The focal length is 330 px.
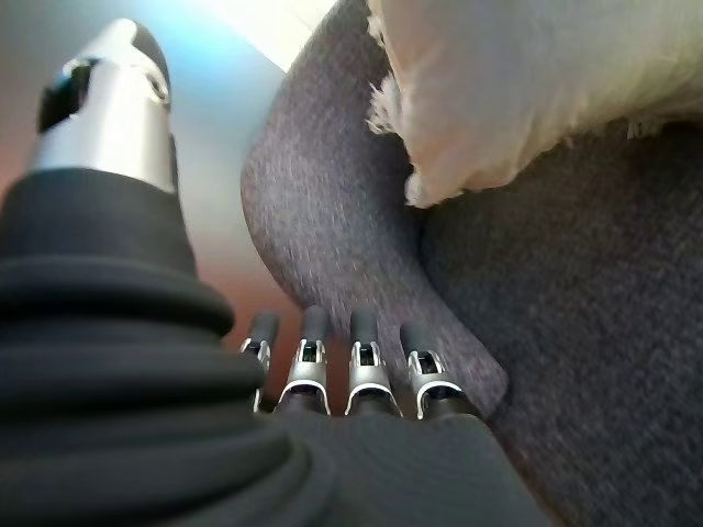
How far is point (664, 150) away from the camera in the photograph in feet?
1.017

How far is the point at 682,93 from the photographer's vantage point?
0.254 meters

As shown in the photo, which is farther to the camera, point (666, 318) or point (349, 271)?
point (349, 271)

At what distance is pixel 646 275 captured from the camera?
0.925ft

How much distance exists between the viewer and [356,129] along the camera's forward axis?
20.74 inches

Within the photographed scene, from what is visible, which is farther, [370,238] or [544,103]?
[370,238]

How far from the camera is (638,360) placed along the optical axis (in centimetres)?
26.0

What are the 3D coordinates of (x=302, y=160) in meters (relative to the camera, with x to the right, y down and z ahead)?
(-0.032, -0.166, 0.504)

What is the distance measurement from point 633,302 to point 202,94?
0.655m

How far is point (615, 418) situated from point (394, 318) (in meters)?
0.198

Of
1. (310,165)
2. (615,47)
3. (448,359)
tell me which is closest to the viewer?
(615,47)

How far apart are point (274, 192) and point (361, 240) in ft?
0.475

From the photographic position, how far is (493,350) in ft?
1.217

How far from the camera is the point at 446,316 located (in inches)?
16.11

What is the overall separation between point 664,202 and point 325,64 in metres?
0.468

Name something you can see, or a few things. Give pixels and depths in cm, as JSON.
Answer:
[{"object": "armrest", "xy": [330, 230], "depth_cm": 44.3}, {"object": "cushion", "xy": [516, 88], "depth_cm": 25.1}]

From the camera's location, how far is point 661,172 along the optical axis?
0.999 feet

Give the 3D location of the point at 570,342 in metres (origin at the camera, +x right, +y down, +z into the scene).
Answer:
(0.235, 0.070, 0.309)
